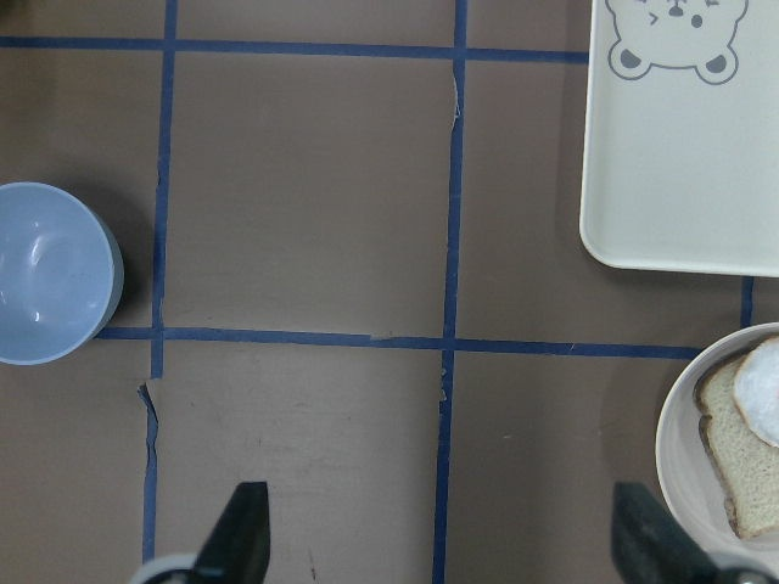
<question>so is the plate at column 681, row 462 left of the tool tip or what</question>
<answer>Nope</answer>
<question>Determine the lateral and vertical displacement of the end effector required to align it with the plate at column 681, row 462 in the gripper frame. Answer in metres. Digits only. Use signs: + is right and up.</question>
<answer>[0.221, -0.110]</answer>
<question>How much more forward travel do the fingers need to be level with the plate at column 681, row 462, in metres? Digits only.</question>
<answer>0.284</answer>
